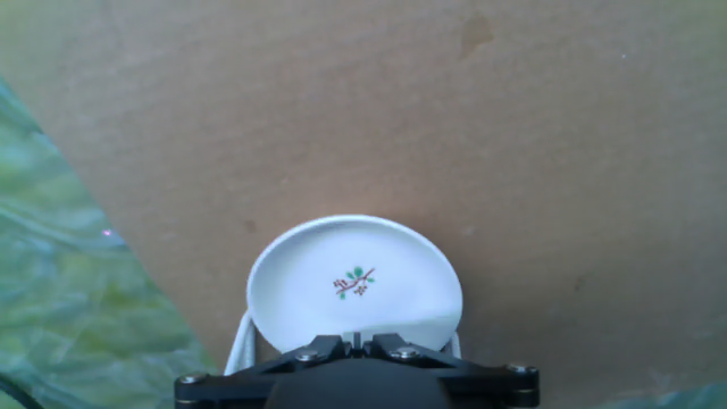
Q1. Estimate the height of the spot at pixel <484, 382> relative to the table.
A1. 4.6 in

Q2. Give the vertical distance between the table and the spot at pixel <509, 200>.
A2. 0.0 in

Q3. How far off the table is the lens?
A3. 7.6 in

